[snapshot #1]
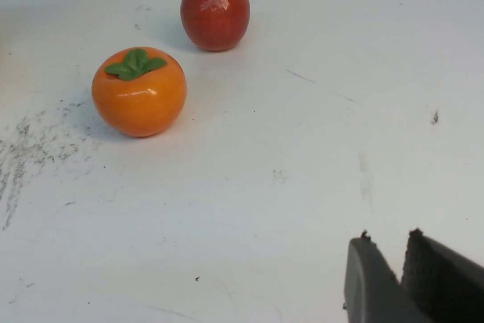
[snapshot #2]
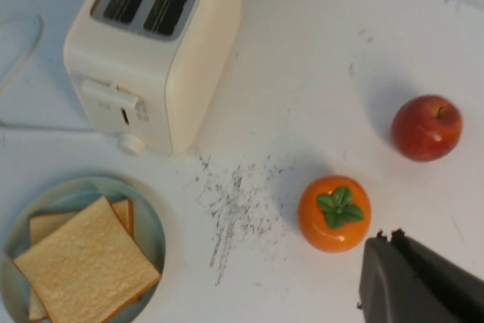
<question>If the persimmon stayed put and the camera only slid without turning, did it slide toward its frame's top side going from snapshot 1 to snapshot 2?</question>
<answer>Yes.</answer>
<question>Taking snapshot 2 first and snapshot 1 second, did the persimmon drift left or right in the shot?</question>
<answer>Left.</answer>
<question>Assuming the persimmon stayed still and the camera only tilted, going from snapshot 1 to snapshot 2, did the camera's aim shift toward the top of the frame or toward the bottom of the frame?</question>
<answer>Toward the top of the frame.</answer>
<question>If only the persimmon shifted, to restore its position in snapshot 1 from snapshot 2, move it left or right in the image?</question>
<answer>Left.</answer>
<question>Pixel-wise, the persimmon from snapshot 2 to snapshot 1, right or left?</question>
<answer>Left.</answer>
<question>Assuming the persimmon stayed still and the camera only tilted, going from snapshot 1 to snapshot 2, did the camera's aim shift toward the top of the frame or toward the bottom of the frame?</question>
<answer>Toward the top of the frame.</answer>
